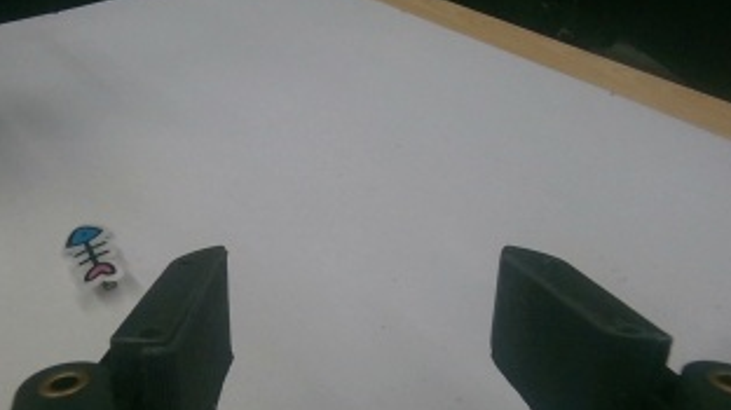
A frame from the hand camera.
Any idea how wide the sticker is, in centimeters? A rough figure will do.
2 cm
